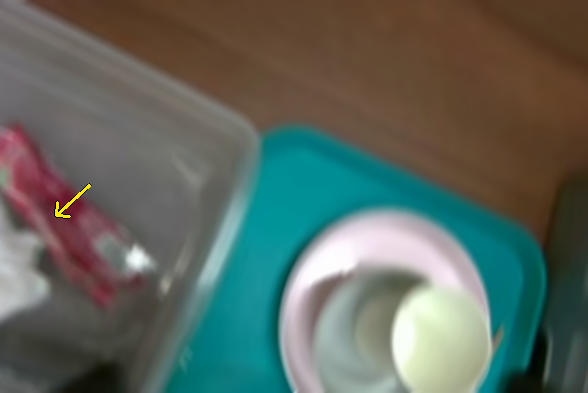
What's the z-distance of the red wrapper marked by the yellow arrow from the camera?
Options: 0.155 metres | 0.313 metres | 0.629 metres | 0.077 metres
0.313 metres

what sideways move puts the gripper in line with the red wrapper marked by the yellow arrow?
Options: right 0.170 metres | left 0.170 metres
left 0.170 metres

